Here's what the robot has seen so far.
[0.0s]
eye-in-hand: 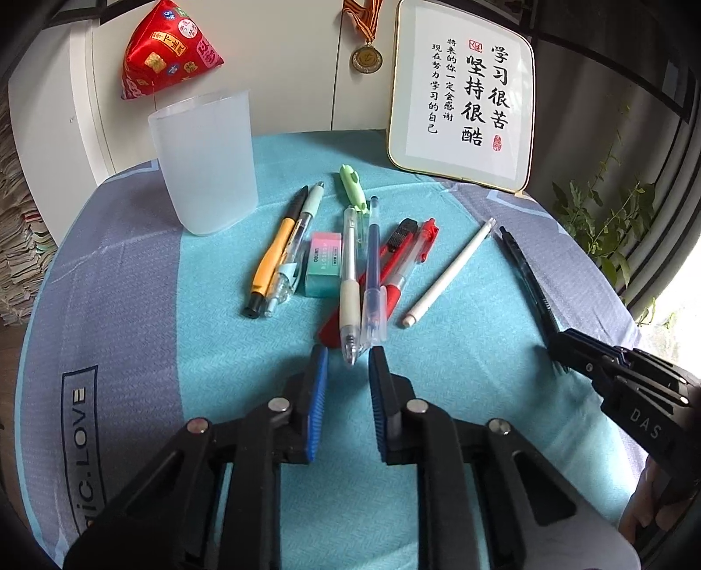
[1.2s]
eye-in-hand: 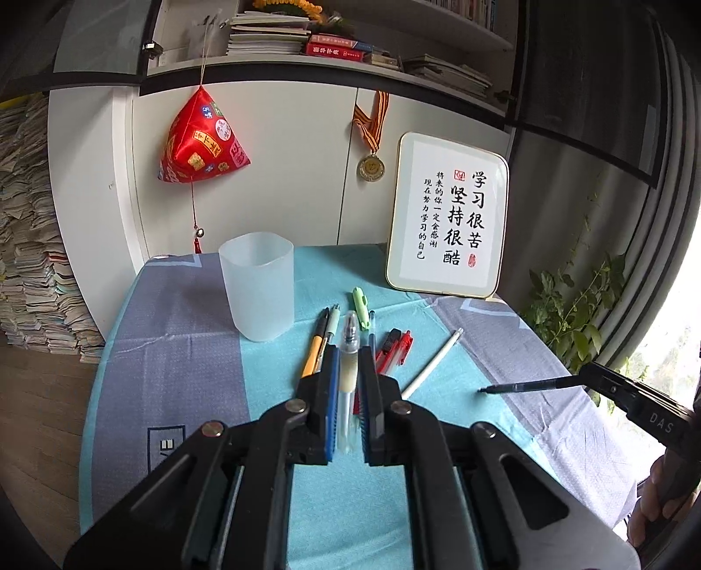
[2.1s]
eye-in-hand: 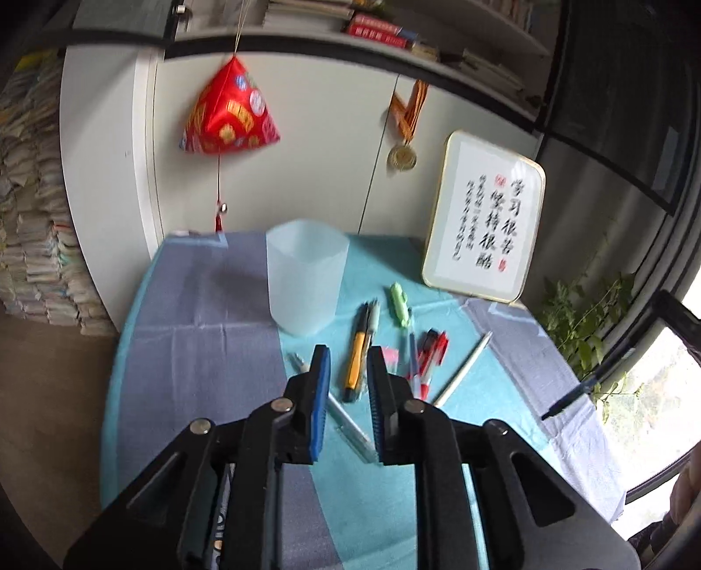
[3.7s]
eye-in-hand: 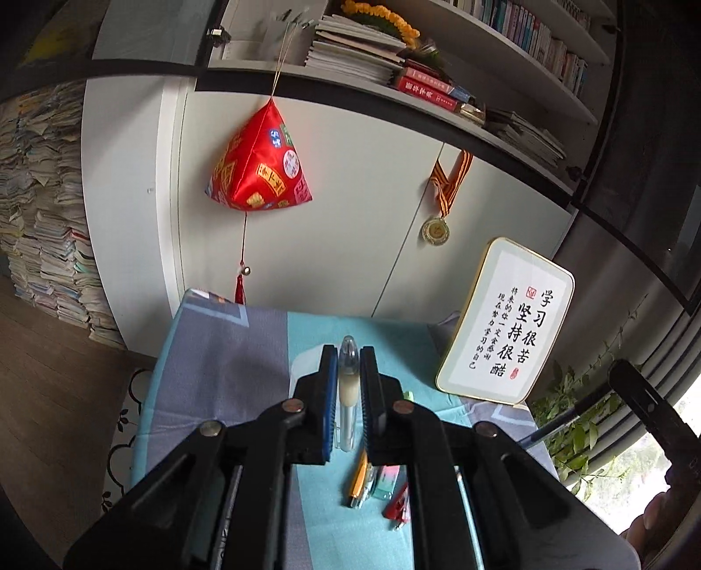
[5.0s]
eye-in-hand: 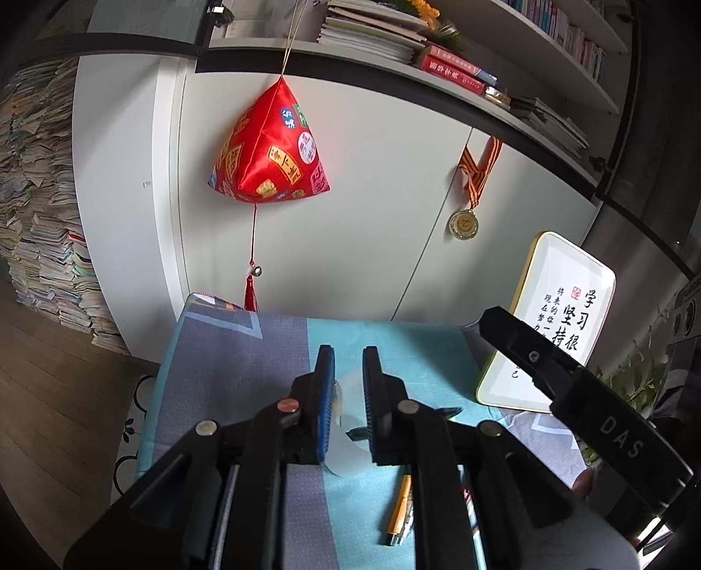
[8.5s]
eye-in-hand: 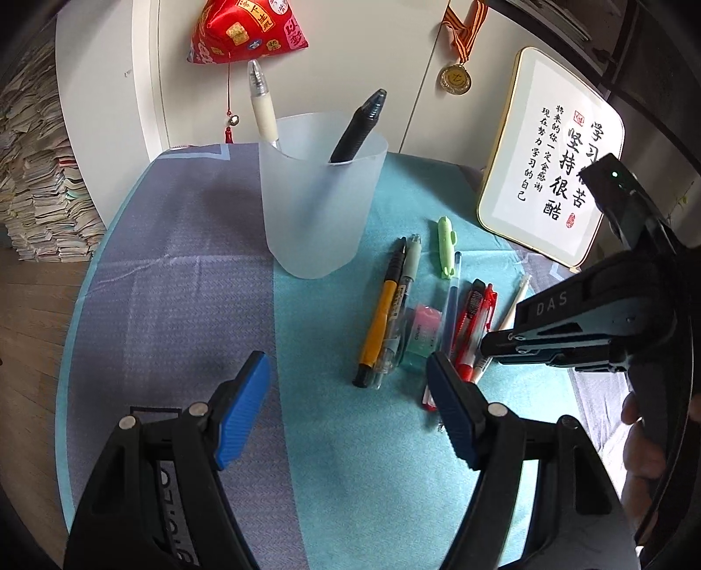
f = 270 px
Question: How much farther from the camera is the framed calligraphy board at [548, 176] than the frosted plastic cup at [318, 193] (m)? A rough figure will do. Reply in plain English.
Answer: Roughly 0.10 meters.

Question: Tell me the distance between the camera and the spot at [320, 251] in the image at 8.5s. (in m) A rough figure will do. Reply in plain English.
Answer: 0.17 meters from the camera.

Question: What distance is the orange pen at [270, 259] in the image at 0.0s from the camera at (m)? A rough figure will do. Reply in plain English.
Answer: Roughly 0.16 meters from the viewpoint.

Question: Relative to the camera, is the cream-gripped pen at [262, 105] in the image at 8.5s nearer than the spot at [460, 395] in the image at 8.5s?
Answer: nope

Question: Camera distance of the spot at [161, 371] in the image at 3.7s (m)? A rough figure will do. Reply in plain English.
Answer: 0.26 meters, roughly.

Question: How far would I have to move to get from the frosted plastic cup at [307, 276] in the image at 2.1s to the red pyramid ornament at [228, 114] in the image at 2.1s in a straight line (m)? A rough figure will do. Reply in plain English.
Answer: approx 0.31 meters

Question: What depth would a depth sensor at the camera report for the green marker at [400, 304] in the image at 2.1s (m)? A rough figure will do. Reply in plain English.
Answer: Estimated at 0.33 meters.

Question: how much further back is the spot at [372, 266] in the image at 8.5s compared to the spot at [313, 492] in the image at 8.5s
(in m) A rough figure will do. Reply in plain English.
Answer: I'd say 0.10 meters.

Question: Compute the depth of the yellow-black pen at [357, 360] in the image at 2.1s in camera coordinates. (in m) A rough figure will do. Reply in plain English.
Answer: The camera is 0.25 meters from the yellow-black pen at [357, 360] in the image at 2.1s.

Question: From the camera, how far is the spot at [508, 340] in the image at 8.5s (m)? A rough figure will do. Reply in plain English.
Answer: Its depth is about 0.15 meters.

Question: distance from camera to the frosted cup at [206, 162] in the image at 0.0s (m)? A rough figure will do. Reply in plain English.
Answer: It's about 0.14 meters away.

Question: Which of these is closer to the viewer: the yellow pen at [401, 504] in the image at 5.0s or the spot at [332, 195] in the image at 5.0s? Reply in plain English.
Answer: The yellow pen at [401, 504] in the image at 5.0s is closer.

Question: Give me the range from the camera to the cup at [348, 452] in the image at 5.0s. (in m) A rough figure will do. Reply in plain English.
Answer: Estimated at 0.17 meters.

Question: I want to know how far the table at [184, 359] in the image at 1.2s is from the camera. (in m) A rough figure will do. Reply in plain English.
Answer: I'd say 0.24 meters.

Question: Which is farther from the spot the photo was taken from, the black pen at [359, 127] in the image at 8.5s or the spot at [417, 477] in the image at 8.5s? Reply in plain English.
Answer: the spot at [417, 477] in the image at 8.5s

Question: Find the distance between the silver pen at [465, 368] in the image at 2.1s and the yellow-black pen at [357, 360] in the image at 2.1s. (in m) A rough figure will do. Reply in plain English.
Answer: About 0.13 meters apart.

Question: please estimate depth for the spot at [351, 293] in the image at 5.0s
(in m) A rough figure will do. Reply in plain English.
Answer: Roughly 0.62 meters.

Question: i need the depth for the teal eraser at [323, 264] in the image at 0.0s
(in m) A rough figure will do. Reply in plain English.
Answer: That's 0.16 meters.

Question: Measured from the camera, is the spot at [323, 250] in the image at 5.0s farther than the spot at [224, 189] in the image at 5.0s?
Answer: yep

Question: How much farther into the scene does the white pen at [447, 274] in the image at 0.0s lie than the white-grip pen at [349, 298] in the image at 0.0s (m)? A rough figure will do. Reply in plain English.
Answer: 0.03 meters.

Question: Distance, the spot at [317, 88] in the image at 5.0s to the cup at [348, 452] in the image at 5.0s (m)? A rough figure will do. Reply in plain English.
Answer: It comes to 0.47 meters.

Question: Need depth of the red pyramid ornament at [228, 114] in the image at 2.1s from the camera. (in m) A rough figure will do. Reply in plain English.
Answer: Estimated at 0.32 meters.

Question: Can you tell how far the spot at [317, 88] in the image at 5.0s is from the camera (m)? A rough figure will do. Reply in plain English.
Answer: The spot at [317, 88] in the image at 5.0s sits about 0.34 meters away.

